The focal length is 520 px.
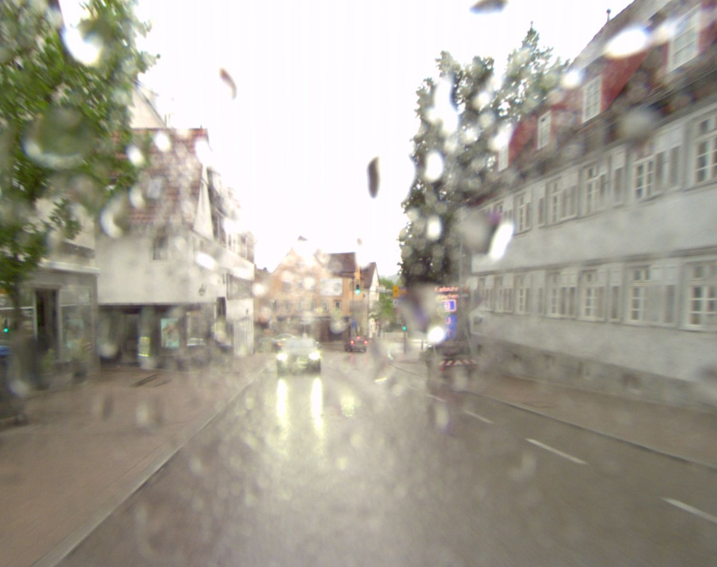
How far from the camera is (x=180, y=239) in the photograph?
19869mm

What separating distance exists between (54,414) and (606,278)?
1362 centimetres

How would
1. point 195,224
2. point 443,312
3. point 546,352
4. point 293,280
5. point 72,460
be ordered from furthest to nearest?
point 293,280 > point 443,312 > point 195,224 > point 546,352 > point 72,460

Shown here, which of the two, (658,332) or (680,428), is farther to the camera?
(658,332)

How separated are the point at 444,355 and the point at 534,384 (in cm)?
336

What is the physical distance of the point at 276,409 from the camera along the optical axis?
11.5m

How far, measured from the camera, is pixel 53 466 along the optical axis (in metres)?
5.96

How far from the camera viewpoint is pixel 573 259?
16363 mm

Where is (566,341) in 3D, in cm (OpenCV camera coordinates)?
(614, 182, 1663)

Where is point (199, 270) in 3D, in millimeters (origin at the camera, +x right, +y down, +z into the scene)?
(-6783, -536, 21550)

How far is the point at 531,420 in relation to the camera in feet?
35.3

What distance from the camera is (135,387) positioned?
14.1 meters

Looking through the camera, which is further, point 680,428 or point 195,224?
point 195,224

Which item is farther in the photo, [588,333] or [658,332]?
[588,333]

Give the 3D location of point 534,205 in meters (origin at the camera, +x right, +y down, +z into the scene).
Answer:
(5.73, -2.50, 18.91)

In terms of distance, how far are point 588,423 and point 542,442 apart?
7941mm

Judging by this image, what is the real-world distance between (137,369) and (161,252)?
4704 millimetres

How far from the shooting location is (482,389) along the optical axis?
53.8 ft

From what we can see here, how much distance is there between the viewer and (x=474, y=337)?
958 inches

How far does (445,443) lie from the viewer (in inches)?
314

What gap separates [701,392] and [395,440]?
7.08 meters

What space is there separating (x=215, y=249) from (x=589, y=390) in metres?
17.6

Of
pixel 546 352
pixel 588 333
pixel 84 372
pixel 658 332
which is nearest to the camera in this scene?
pixel 658 332
